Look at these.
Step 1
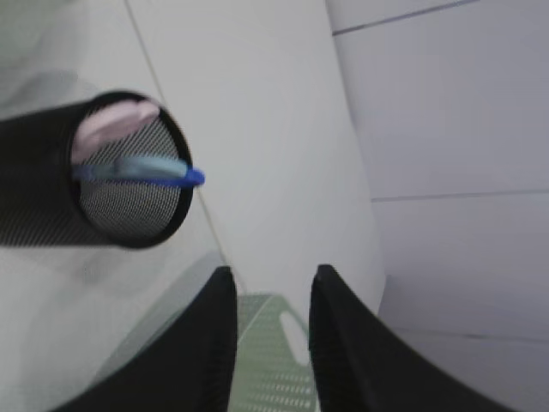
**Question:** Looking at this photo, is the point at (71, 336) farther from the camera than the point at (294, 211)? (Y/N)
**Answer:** N

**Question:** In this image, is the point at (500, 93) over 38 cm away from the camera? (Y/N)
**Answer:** Y

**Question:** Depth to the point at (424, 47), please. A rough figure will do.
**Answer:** 86 cm

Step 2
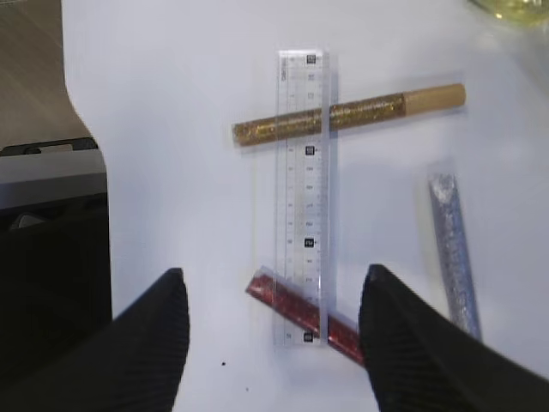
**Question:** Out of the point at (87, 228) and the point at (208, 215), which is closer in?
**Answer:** the point at (208, 215)

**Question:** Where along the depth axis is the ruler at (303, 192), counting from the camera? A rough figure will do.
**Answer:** 25 cm

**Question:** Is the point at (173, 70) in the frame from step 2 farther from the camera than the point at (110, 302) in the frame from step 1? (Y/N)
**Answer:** N

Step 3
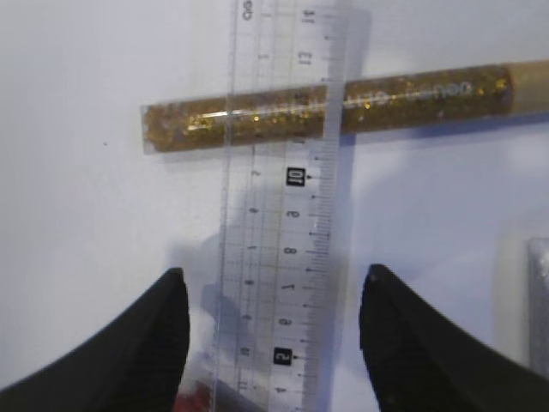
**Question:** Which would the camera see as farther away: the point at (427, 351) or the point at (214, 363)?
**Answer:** the point at (214, 363)

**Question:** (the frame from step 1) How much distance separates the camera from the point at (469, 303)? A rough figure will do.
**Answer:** 109 cm

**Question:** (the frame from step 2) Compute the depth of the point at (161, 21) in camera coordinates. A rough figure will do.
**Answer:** 26 cm

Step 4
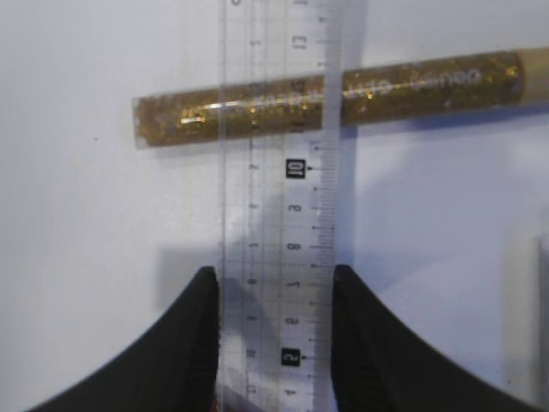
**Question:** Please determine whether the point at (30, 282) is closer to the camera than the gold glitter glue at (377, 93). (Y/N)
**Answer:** N

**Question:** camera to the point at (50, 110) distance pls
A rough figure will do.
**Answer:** 13 cm

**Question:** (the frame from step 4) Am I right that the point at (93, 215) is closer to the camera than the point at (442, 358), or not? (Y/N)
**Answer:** N

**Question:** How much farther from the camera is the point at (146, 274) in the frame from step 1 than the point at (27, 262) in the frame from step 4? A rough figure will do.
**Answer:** 21 cm

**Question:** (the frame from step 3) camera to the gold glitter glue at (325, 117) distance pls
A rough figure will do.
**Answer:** 11 cm

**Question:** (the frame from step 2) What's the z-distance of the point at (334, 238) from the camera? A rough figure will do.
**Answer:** 24 cm

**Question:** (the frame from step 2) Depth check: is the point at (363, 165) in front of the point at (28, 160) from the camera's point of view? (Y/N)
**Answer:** Y

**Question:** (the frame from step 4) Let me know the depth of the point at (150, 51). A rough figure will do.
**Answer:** 12 cm

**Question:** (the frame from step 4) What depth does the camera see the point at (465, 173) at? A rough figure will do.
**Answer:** 12 cm

